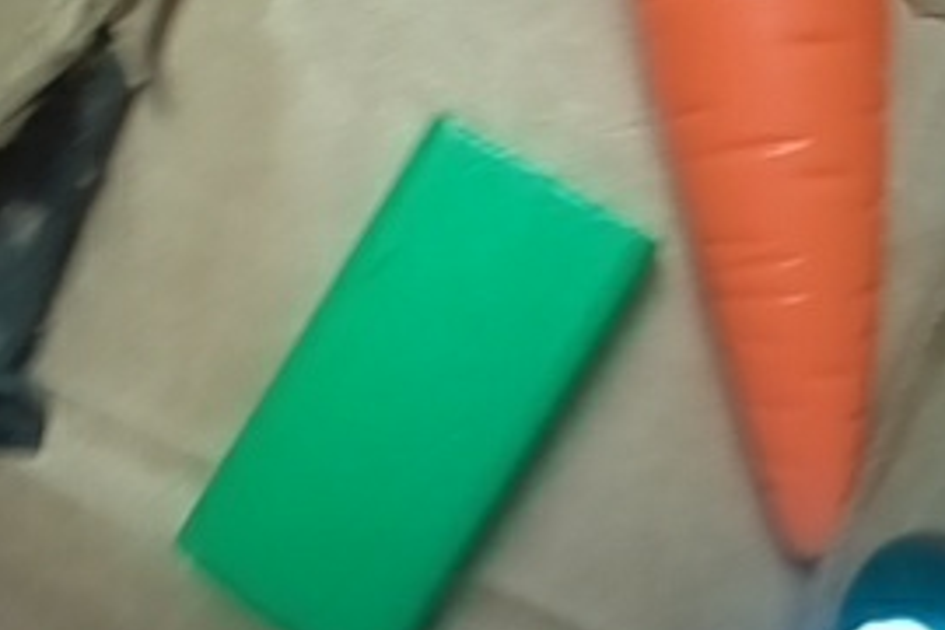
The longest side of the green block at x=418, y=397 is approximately 5.9 cm.
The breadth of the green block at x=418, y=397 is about 2.9 cm.
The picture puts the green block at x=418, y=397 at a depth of 12.9 cm.
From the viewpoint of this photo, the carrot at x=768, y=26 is 11.4 cm away.
